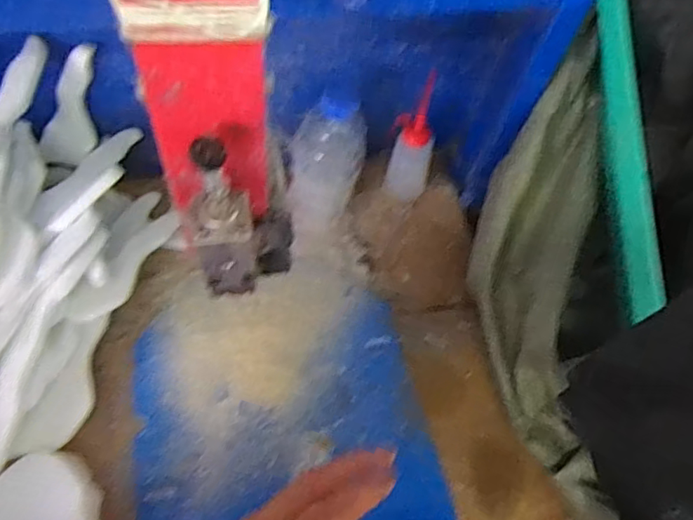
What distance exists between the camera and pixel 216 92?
256mm

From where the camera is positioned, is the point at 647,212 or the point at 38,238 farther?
the point at 38,238

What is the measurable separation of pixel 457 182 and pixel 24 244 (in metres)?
0.545

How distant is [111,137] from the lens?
632 millimetres

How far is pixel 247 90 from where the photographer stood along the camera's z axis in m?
0.263

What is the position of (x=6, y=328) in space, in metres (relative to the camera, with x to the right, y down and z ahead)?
(-0.329, 0.066, 0.494)

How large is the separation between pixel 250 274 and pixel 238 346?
0.867ft

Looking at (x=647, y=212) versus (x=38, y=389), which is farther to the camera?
(x=38, y=389)

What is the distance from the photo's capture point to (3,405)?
1.612 ft

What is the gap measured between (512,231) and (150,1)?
18.14 inches

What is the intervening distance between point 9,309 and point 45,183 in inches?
6.10

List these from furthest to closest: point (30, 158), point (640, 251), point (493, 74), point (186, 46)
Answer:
point (493, 74) → point (30, 158) → point (640, 251) → point (186, 46)

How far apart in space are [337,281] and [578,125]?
0.312 metres

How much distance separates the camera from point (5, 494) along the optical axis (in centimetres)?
48.2

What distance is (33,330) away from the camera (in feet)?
1.675

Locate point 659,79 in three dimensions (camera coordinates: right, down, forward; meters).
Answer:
(0.287, -0.167, 0.526)

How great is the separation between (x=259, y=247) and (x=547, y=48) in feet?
1.209

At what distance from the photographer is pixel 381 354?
2.010 feet

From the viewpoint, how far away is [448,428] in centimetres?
58.3

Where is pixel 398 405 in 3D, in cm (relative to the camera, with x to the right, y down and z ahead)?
(5.4, 15.6, 58.8)

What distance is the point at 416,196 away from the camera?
2.404 feet

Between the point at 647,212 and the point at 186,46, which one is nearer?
the point at 186,46

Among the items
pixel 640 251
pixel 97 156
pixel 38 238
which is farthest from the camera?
pixel 97 156
